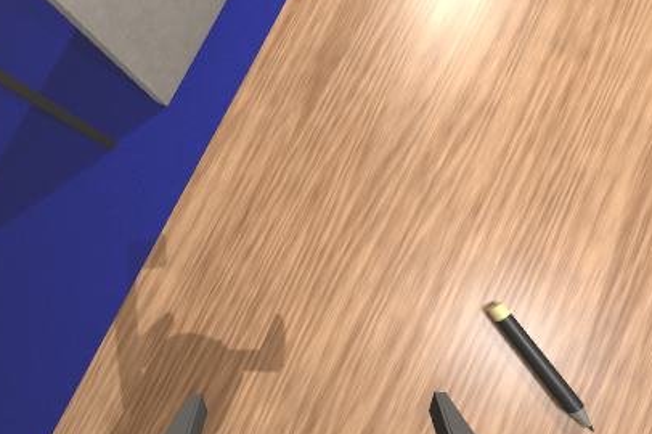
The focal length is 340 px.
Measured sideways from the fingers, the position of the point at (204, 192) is 128 millimeters to the left.
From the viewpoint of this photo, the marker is 289 millimeters away.
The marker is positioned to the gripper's right.
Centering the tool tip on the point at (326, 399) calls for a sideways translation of 12 millimeters to the right.
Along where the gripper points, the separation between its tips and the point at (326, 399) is 124 millimeters.
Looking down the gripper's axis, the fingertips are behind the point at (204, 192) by 293 millimeters.
